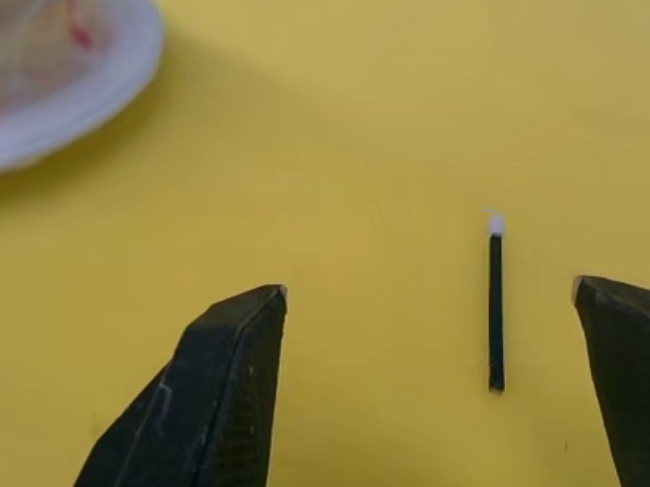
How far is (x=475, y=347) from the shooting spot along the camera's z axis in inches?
5.76

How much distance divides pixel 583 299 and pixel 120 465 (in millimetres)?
72

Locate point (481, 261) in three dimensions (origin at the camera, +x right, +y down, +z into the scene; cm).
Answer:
(4.3, 0.5, 16.6)

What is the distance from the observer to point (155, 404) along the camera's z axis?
0.069 metres

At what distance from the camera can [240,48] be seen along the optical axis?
0.716 ft

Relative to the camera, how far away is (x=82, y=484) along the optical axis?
64mm

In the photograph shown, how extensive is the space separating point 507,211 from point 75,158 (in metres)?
0.124

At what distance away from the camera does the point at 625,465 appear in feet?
0.263

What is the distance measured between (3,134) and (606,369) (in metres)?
0.146

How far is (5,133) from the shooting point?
0.158 meters

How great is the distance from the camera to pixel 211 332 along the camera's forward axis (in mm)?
78

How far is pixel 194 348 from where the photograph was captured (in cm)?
7.5

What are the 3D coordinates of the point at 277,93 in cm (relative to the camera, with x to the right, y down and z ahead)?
(-1.5, -4.9, 20.5)

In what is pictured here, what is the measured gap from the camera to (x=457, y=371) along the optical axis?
0.140 meters

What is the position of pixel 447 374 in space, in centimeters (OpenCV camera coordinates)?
(2.8, 3.0, 13.9)

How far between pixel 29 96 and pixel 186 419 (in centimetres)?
12.6
